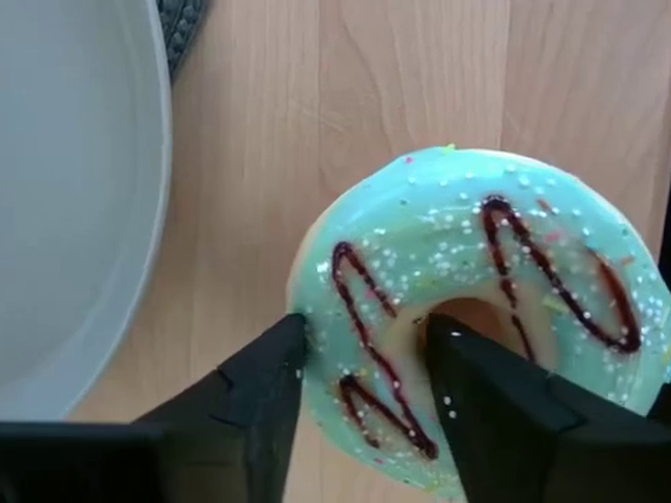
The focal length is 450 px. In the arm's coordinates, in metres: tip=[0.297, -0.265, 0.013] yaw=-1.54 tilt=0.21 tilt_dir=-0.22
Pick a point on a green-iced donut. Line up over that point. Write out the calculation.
Green-iced donut: at (482, 315)
Where the gripper would land: (352, 335)
Offset right in the picture: about 0.025 m
Offset up in the picture: about 0.009 m
Picture right, in the arm's axes = (cos(yaw), sin(yaw)) = (cos(-1.54), sin(-1.54)) = (0.031, -1.000)
Picture up, in the arm's axes = (-sin(yaw), cos(yaw)) = (1.000, 0.031)
Move = offset right * picture right + offset up * picture up = 0.025 * (0.031, -1.000) + 0.009 * (1.000, 0.031) = (0.010, -0.025) m
Target = tip + move = (0.297, -0.265) + (0.010, -0.025) = (0.307, -0.290) m
Distance to move = sqrt(0.010^2 + (-0.025)^2) = 0.027 m
Lined up already (within 0.02 m)? 0.027 >= 0.02, so no
